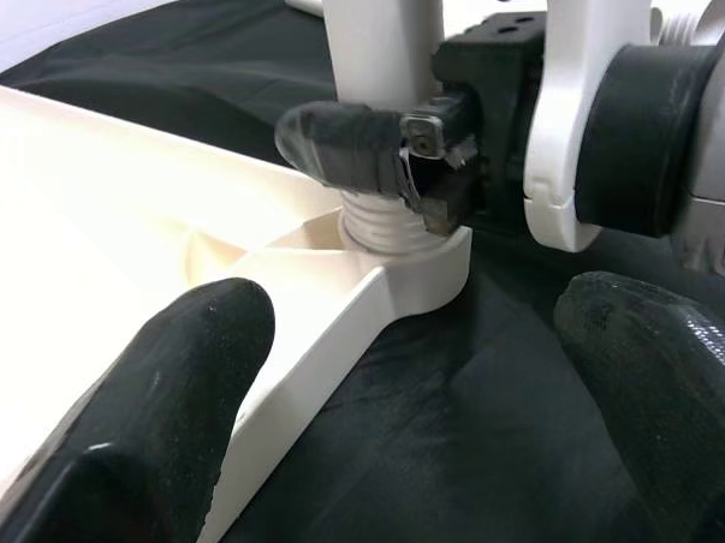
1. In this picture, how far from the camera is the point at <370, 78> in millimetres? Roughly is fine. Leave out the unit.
142
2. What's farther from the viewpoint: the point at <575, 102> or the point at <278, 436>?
point at <278, 436>
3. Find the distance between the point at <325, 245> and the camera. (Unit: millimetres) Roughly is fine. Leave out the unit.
200
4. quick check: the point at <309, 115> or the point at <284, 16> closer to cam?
point at <309, 115>
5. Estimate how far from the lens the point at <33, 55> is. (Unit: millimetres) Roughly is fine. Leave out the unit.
469
